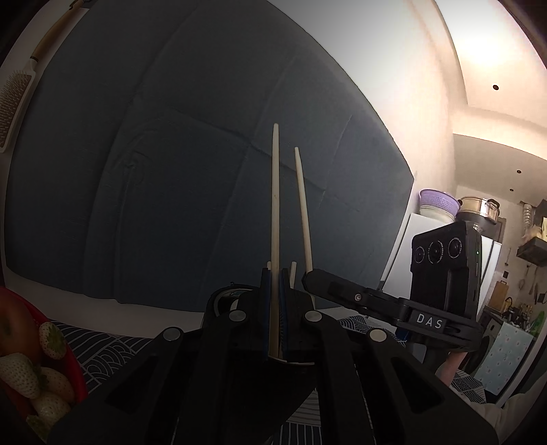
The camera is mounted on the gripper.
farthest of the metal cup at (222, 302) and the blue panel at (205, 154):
the blue panel
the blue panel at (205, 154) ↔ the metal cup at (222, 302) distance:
211 mm
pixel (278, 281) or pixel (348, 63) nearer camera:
pixel (278, 281)
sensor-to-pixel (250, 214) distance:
350 mm
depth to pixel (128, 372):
43 mm
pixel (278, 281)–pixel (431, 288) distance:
144 mm
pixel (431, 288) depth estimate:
145 mm
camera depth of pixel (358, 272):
657 mm
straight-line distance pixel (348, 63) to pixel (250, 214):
444 mm
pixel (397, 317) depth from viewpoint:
110 mm
